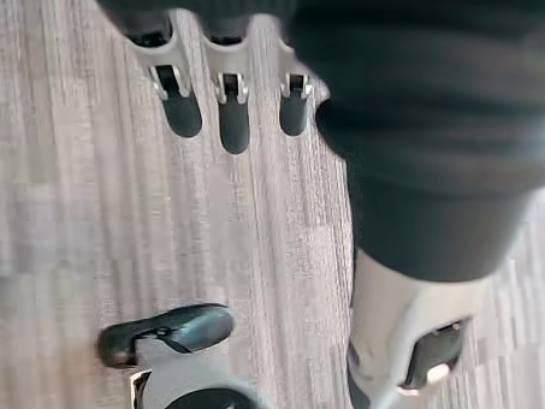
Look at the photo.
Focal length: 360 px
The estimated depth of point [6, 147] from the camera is 21.3 in.
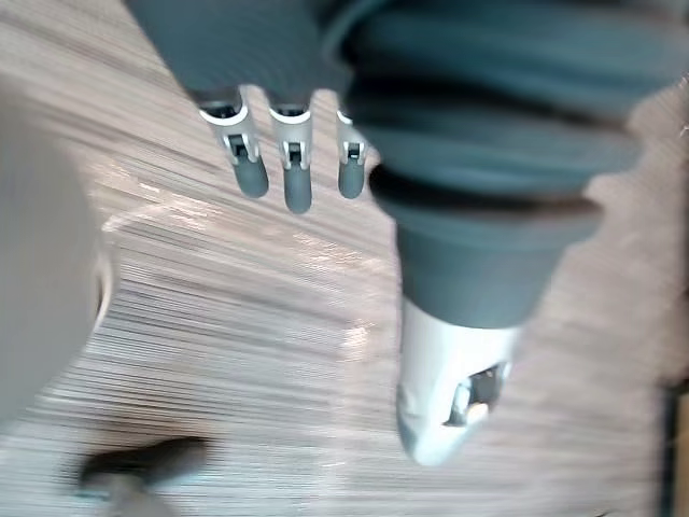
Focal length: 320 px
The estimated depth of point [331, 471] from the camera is 23.3 in.
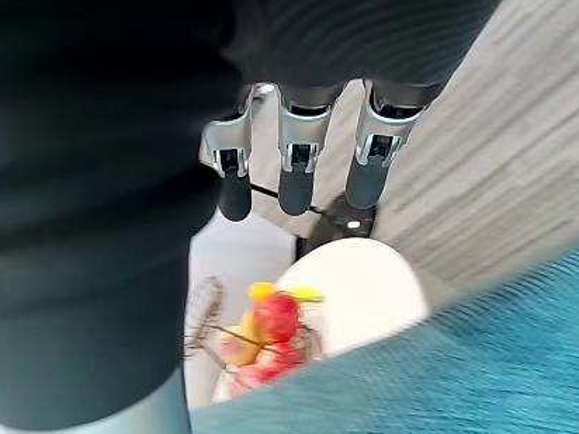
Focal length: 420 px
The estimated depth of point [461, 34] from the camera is 3.3 in.
